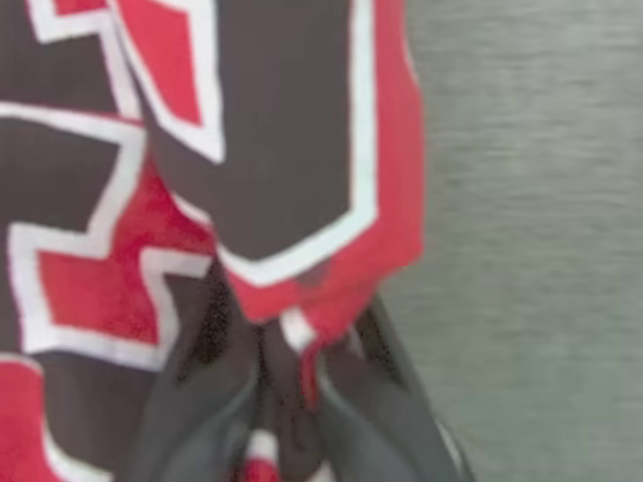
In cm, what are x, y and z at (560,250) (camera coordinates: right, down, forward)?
(4.5, 0.2, 15.2)

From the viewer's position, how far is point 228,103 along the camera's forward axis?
0.073m

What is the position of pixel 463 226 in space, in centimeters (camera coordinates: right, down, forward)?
(2.7, -0.3, 15.3)

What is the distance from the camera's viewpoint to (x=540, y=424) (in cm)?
15.3

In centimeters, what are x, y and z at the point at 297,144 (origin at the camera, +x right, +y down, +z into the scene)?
(-0.2, -0.9, 7.5)

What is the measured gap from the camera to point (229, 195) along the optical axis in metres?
0.077

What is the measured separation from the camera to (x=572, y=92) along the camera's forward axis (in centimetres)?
15.1

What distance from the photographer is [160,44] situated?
0.073 meters

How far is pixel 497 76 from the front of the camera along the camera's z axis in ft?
0.498

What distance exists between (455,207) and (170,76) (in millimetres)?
88

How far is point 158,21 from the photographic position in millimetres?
72

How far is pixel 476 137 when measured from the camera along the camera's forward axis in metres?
0.152

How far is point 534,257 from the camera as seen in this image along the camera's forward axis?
152 mm
